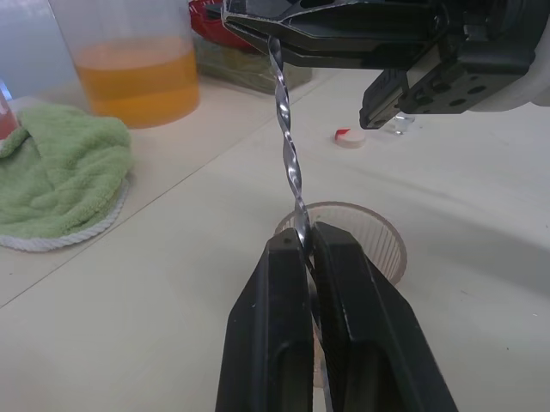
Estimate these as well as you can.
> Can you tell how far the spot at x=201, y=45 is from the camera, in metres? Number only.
0.552
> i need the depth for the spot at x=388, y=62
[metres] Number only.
0.118
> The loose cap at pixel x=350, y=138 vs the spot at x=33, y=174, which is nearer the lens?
spot at x=33, y=174
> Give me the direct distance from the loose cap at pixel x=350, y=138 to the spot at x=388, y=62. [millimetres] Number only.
301
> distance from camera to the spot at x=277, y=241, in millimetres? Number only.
80
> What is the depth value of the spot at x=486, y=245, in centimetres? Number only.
29.1
